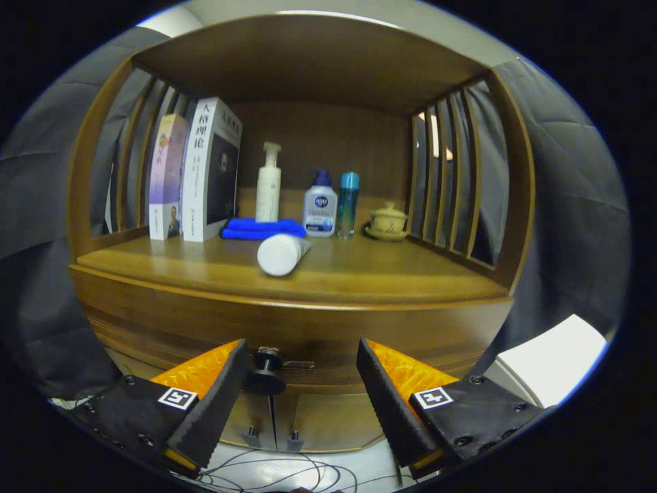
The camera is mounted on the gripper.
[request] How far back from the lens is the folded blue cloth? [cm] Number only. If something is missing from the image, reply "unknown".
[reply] 32.6
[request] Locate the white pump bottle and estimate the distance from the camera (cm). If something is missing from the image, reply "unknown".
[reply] (268, 184), 36.4 cm
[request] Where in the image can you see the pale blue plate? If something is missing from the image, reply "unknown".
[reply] unknown
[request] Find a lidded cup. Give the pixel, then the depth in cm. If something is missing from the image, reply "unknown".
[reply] (388, 221), 40.1 cm
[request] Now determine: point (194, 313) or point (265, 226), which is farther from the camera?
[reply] point (265, 226)
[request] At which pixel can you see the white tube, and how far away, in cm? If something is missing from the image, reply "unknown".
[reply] (280, 255), 18.4 cm
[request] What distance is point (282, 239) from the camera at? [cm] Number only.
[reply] 18.4
